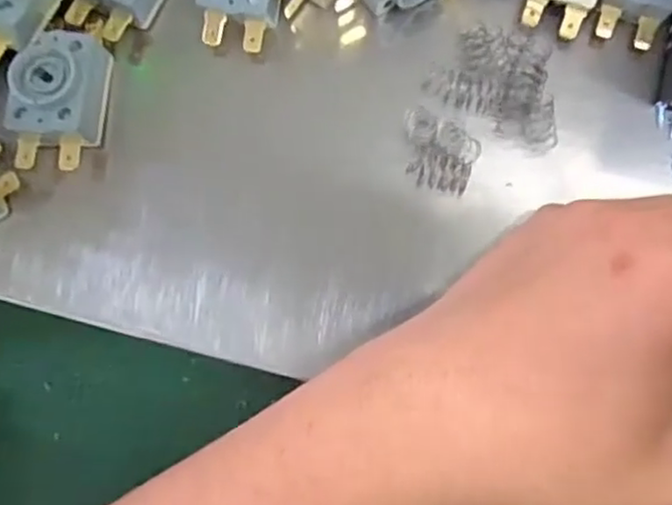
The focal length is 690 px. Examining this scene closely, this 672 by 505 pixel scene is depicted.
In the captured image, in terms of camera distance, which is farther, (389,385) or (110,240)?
(110,240)

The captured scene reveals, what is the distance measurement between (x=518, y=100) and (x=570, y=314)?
3.75 inches

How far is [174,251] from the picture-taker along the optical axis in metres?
0.251

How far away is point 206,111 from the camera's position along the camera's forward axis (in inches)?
10.38

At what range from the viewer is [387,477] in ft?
0.590

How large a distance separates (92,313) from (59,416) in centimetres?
5.1

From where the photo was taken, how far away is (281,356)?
23.9 centimetres

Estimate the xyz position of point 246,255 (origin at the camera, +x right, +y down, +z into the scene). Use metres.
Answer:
(-0.031, 0.001, 0.247)

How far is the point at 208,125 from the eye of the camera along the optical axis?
262mm

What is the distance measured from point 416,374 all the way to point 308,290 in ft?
0.219

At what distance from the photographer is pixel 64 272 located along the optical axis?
255 millimetres

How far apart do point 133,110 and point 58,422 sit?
4.73 inches

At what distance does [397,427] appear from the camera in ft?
0.592

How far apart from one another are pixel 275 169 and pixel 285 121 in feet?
0.066

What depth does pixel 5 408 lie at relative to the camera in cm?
27.4

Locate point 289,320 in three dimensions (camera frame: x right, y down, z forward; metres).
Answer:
(-0.016, 0.023, 0.240)

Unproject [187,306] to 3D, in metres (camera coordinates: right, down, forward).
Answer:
(-0.051, 0.018, 0.247)

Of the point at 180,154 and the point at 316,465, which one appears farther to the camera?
the point at 180,154

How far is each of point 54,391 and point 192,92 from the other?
0.123 meters

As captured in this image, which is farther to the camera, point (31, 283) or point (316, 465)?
point (31, 283)

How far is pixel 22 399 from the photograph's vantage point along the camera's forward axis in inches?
10.73
